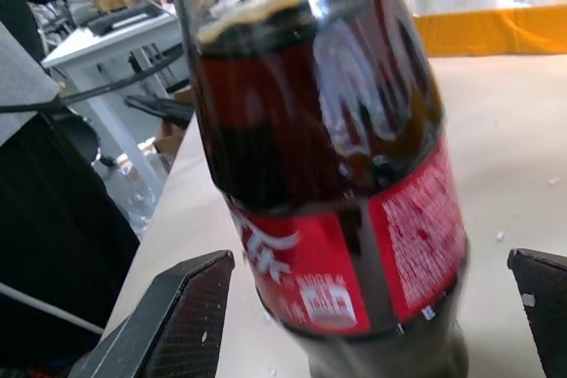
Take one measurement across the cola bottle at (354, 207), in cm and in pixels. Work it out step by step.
Real size ≈ 4.6 cm
Edges: (237, 229), (455, 189)
Size in pixels = √((455 - 237)² + (229 - 189)²) = 222 px
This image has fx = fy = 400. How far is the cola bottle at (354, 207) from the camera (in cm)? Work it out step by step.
Depth = focal length × real size / size in pixels = 400 × 4.6 / 222 = 8.3 cm
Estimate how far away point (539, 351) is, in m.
0.089
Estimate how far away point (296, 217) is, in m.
0.074
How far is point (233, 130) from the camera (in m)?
0.073
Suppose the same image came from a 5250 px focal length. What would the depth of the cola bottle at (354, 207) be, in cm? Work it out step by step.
Depth = focal length × real size / size in pixels = 5250 × 4.6 / 222 = 108.8 cm
